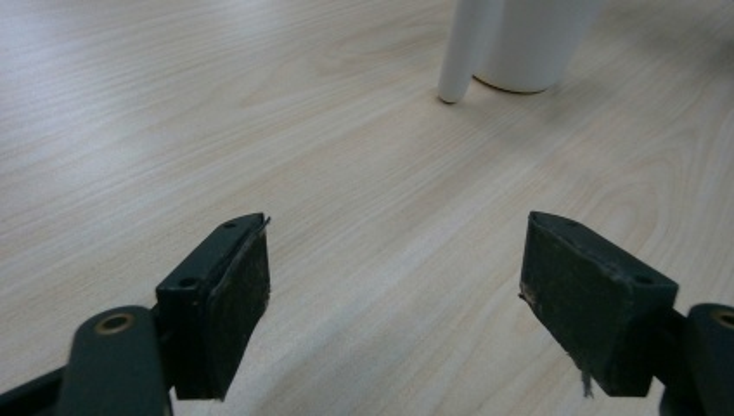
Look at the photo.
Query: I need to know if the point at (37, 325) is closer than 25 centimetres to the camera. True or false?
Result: true
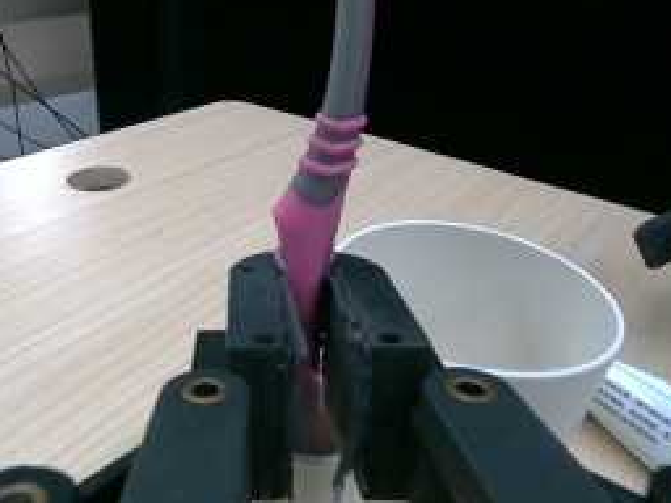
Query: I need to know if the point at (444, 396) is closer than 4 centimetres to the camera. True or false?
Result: false
